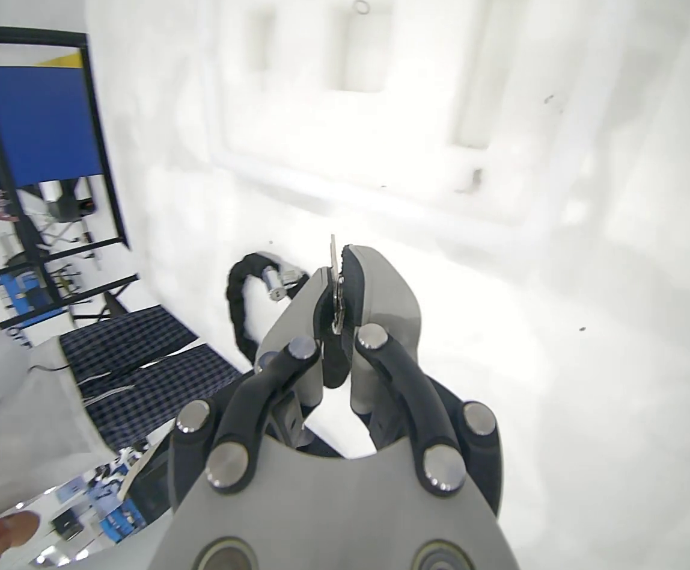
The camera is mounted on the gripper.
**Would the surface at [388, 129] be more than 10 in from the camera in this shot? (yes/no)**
No.

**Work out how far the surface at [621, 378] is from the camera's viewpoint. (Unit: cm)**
Approximately 18.4 cm.

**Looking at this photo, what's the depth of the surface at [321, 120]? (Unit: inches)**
Approximately 8.2 in.

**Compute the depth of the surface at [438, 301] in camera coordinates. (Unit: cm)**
Approximately 24.7 cm.

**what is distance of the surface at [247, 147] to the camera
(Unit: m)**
Approximately 0.258 m.

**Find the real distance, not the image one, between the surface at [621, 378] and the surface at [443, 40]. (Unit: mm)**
Approximately 245 mm.

